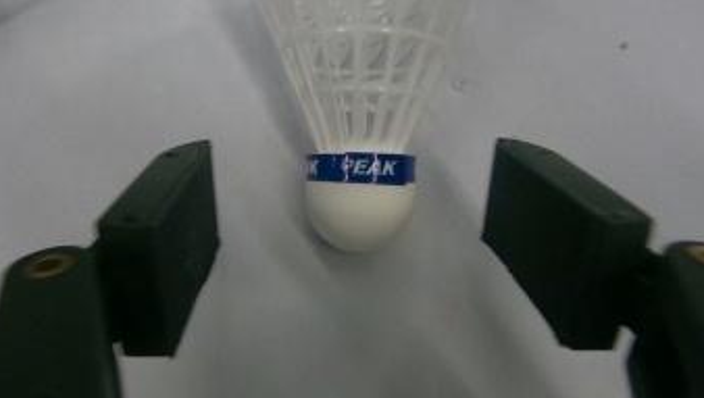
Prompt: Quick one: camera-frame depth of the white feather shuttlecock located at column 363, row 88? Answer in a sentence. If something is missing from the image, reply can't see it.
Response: The camera is separated from the white feather shuttlecock located at column 363, row 88 by 94 millimeters.

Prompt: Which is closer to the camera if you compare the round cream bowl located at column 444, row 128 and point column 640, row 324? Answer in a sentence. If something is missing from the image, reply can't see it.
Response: can't see it

